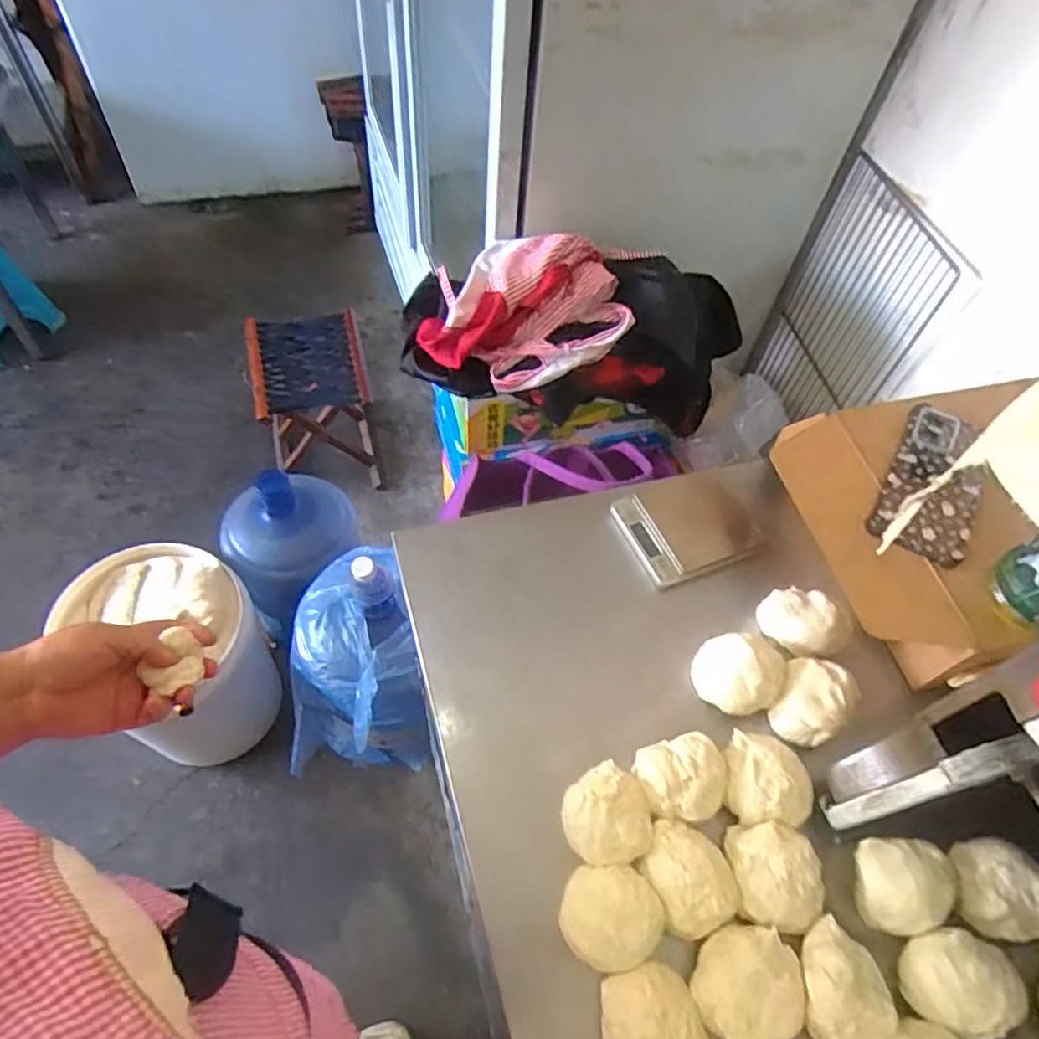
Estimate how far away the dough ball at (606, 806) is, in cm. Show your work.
Edges: (606, 760), (606, 866)
Physical span: about 8.0 cm
Apparent span = 866 - 760 = 106 px
Focal length: about 670 px
Distance from the camera = focal length * physical span / apparent span = 670 * 8.0 / 106 = 50.6 cm
